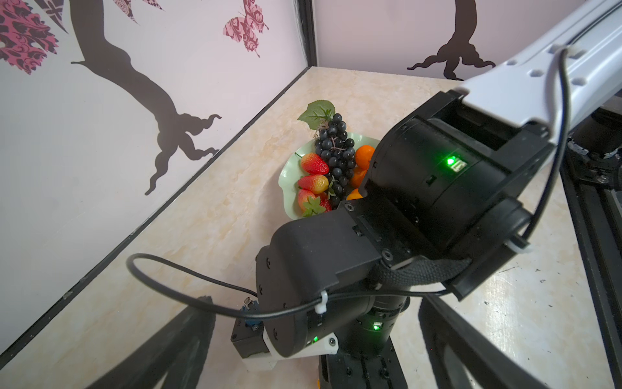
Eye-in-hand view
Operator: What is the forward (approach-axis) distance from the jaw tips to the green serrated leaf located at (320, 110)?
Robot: 38.8cm.
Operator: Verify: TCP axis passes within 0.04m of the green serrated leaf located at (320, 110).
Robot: Yes.
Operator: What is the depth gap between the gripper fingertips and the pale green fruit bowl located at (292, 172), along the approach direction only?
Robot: 32.6cm.
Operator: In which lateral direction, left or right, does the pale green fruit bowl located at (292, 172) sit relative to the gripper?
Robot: Left.
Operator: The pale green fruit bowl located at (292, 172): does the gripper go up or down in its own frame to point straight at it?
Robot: Down.
